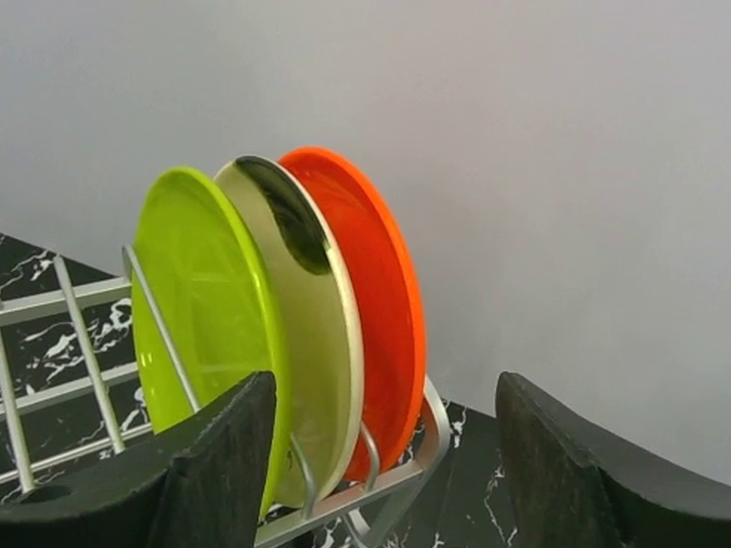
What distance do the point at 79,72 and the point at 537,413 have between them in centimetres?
40.9

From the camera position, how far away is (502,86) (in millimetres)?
321

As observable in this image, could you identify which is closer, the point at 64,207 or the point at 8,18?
the point at 8,18

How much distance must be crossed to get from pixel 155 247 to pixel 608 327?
1.024 ft

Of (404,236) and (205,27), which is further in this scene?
(404,236)

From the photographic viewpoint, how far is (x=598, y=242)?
0.367m

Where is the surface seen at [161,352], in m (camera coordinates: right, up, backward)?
(-0.093, -0.036, -0.269)

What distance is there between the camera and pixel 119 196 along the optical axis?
479mm

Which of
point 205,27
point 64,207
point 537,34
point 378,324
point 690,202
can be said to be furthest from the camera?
point 64,207

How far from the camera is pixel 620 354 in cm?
42.6

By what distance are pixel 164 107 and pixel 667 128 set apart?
314 mm

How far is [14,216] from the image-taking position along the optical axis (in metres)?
0.543

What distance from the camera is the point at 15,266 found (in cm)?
54.3

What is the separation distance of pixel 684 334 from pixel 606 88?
192 millimetres

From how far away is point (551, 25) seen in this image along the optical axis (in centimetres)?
29.2

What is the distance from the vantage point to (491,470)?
487 millimetres

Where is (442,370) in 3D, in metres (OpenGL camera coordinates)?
(0.067, -0.085, -0.503)

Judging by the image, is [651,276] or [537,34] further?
[651,276]

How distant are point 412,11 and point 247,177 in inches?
5.40

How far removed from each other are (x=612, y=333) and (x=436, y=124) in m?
0.201

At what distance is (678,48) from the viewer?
28.0cm

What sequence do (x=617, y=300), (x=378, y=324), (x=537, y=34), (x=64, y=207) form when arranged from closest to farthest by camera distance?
(x=378, y=324) < (x=537, y=34) < (x=617, y=300) < (x=64, y=207)

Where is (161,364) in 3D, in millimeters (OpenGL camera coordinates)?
(-95, -42, -272)
